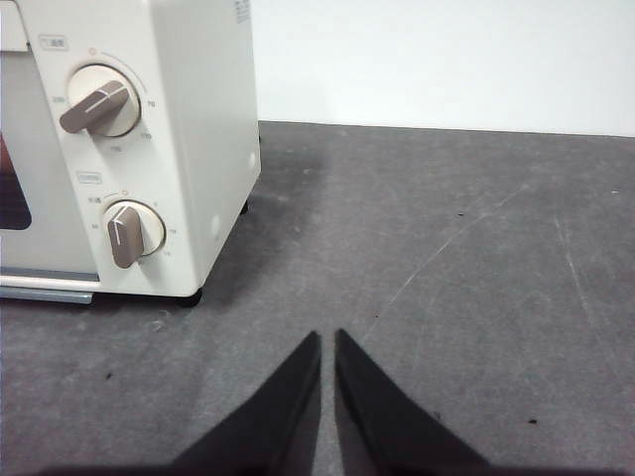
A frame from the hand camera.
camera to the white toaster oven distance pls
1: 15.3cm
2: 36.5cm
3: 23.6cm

3

